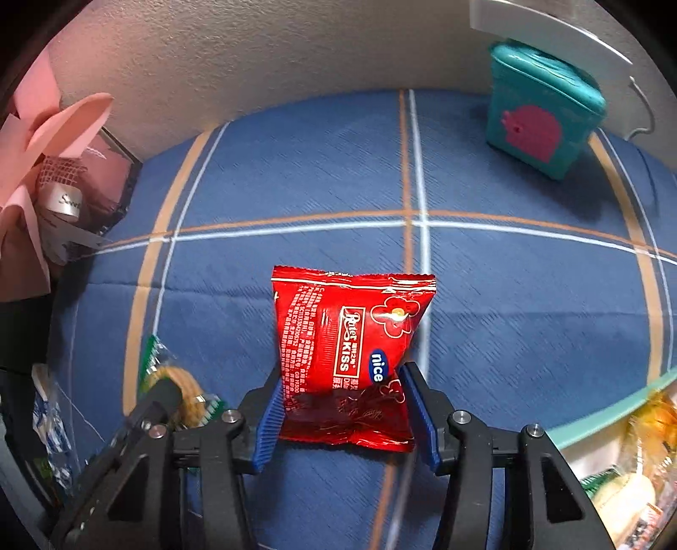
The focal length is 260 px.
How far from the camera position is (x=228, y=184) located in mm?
193

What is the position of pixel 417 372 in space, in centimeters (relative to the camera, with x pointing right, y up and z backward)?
(3.1, -3.0, -10.1)

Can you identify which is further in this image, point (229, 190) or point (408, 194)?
point (229, 190)

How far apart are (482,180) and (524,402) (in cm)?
14.1

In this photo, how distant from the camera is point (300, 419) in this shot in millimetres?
104

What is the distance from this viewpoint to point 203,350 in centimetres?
15.7

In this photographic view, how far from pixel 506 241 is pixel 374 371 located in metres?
0.114

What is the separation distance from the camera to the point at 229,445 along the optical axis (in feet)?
0.201

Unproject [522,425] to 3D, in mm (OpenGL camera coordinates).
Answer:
(98, -70, -104)

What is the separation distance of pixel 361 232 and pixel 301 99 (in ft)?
0.600

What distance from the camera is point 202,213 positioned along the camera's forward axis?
0.192 meters

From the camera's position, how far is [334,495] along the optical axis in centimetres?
11.6

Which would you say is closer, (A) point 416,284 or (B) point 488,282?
(A) point 416,284

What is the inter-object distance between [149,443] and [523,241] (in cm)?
20.3

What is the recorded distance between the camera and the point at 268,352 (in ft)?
0.480

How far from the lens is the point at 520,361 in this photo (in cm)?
11.4

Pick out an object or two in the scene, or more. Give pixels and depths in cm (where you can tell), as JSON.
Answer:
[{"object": "green-wrapped biscuit", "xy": [177, 381]}, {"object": "red foil snack packet", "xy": [351, 351], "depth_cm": 9.3}, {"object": "pink gift bag", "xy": [50, 169]}]
